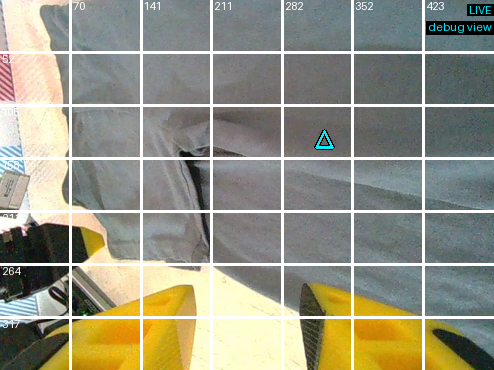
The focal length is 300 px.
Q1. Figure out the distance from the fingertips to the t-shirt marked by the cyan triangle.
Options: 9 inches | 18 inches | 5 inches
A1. 5 inches

